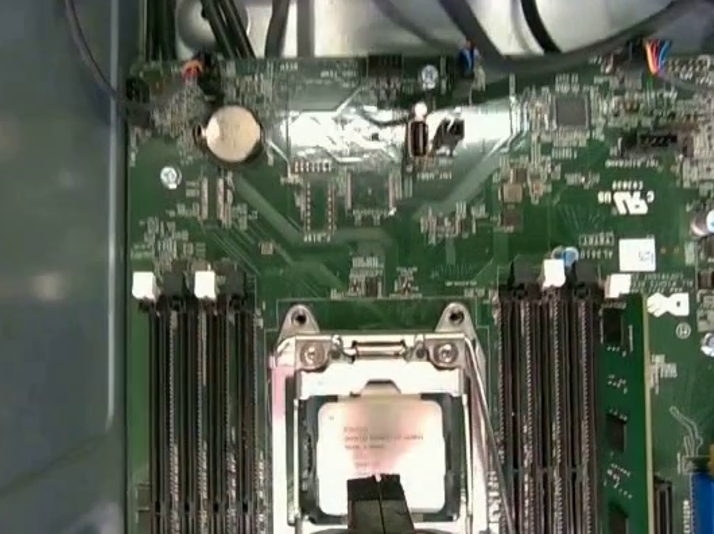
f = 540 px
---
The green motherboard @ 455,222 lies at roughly 194 mm from the camera.
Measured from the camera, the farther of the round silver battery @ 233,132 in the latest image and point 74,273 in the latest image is the round silver battery @ 233,132 in the latest image.
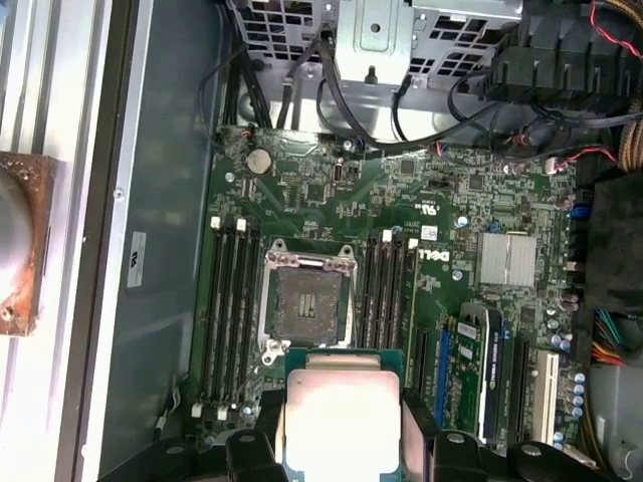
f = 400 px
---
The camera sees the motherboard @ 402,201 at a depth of 331 mm.
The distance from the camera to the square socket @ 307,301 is 324 mm.
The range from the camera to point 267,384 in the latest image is 318 mm.
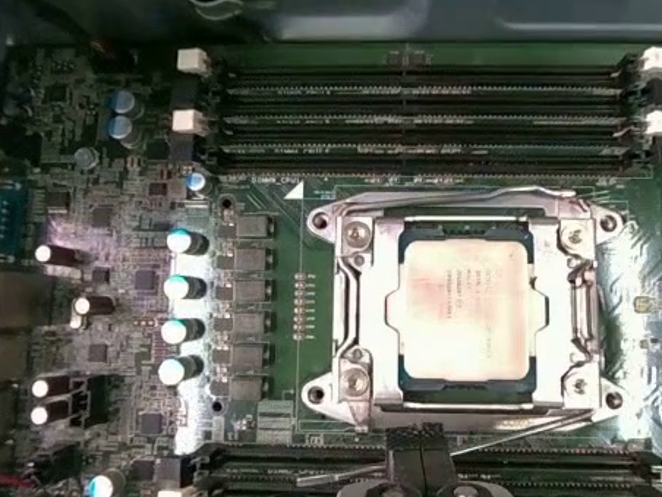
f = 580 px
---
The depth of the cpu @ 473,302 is 178 mm.
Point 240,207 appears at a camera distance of 198 mm.
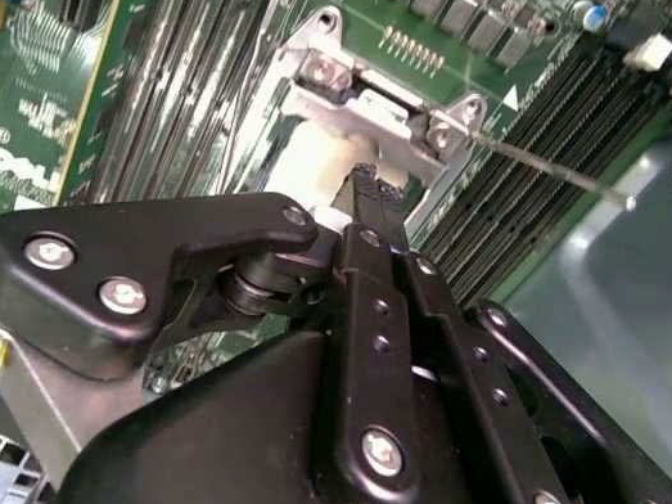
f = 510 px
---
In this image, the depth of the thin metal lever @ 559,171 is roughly 181 mm.
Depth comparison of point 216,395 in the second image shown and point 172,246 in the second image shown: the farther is point 216,395 in the second image shown.
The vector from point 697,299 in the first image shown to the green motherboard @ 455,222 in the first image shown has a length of 92 mm.
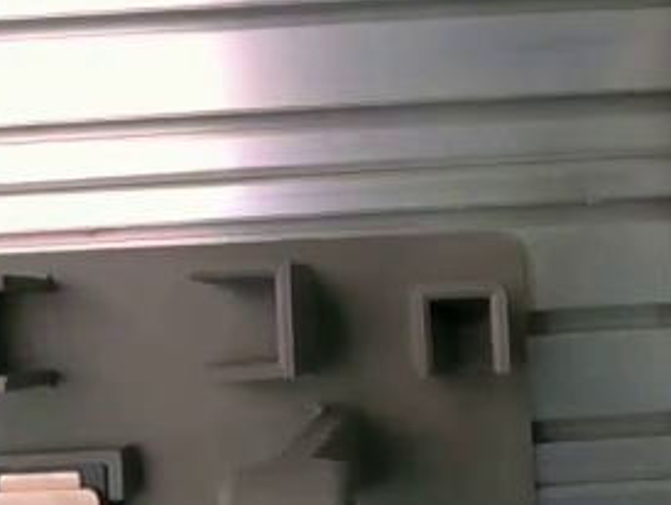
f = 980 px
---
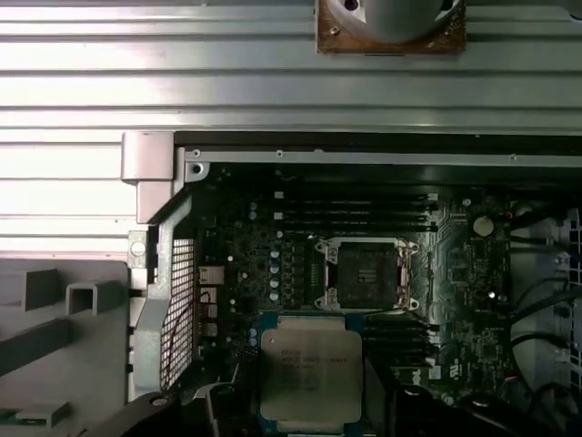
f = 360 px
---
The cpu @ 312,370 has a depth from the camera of 150 mm.
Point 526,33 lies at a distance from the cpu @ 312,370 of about 429 mm.
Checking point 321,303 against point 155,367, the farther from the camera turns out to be point 321,303.
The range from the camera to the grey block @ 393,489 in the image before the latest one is 350 mm.
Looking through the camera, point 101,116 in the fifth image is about 373 mm away.
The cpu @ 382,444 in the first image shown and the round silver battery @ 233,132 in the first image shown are 120 mm apart.
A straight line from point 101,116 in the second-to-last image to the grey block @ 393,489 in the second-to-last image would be 174 mm long.
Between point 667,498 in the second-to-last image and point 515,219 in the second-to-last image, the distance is 117 mm.
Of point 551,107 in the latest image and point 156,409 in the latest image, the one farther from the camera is point 551,107 in the latest image.
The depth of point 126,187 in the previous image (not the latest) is 371 mm.
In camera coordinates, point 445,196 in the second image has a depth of 331 mm.
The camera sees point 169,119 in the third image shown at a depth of 203 mm.
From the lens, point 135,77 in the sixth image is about 394 mm away.
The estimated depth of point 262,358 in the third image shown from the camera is 185 mm.
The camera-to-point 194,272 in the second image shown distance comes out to 319 mm.
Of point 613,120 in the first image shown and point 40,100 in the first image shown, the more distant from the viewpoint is point 613,120 in the first image shown.
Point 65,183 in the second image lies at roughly 352 mm from the camera.
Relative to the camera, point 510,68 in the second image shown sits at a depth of 259 mm.
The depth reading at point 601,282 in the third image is 181 mm.
